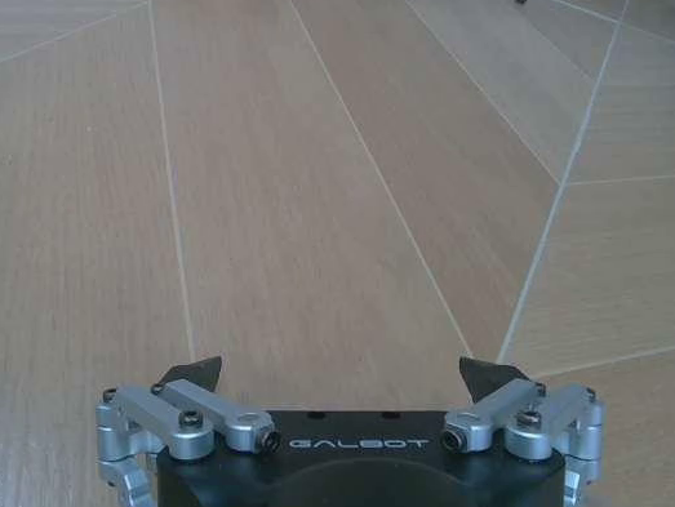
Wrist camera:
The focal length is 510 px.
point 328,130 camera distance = 38.3 cm.
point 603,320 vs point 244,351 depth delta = 5.7 cm.
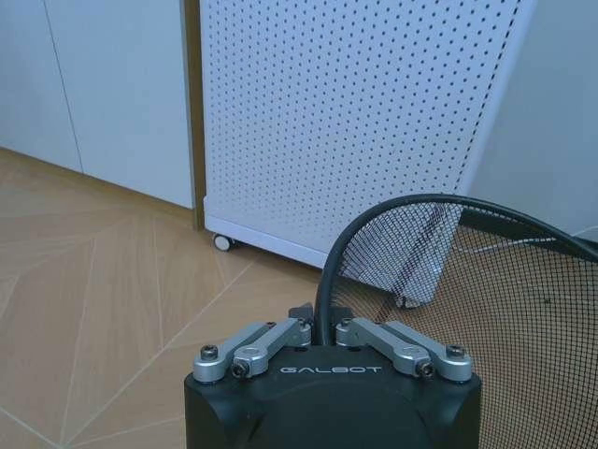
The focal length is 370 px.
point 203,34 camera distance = 68.9 cm.
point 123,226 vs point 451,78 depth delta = 43.7 cm.
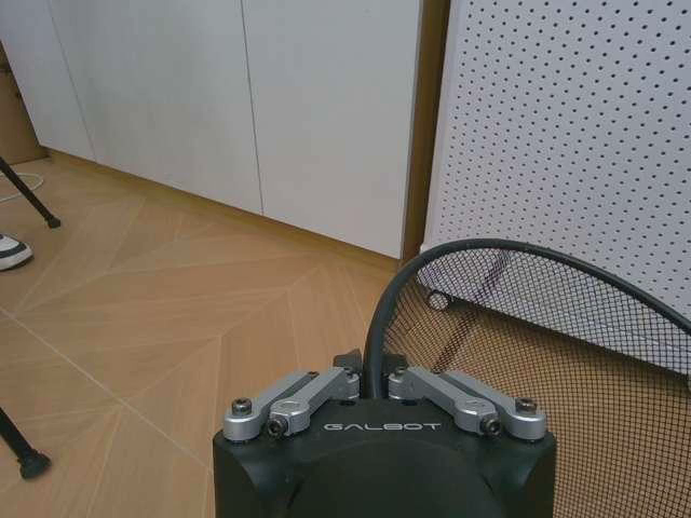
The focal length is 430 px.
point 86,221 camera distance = 125.8 cm.
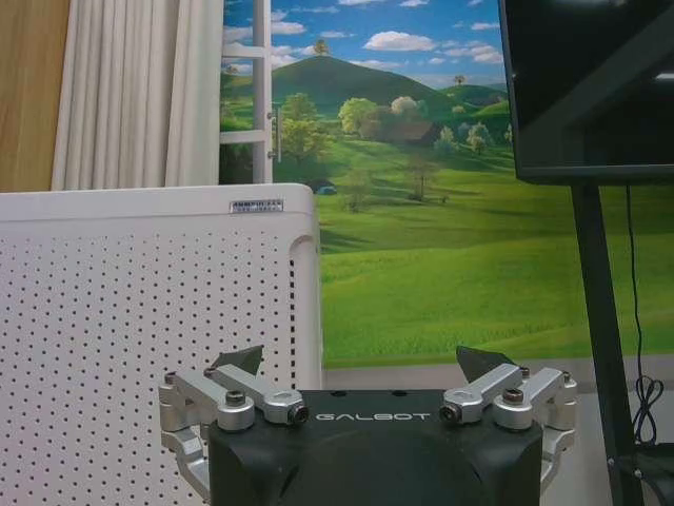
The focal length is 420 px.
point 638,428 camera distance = 79.2 cm.
